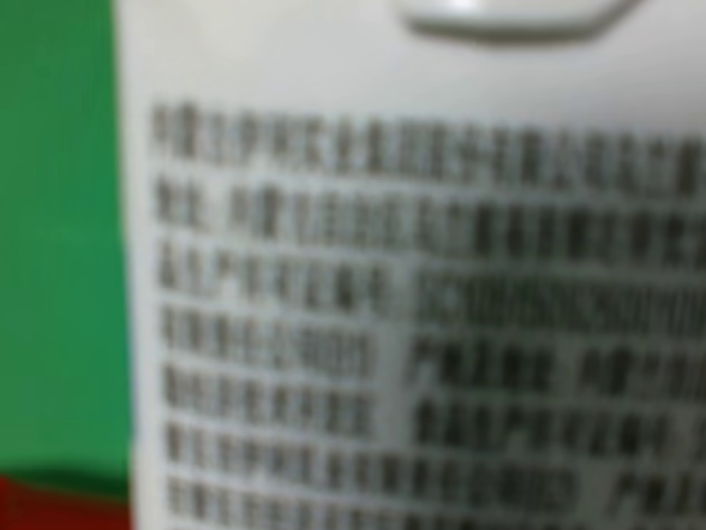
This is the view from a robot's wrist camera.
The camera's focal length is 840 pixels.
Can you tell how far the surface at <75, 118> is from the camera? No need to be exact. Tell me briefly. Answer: Approximately 0.33 meters.
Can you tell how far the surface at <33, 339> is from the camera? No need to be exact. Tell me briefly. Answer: Approximately 0.29 meters.
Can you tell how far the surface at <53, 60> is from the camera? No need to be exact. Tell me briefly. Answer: Approximately 0.34 meters.
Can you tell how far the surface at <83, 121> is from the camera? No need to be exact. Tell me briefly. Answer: Approximately 0.33 meters.
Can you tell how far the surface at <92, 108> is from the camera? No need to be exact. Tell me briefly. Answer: Approximately 0.33 meters.
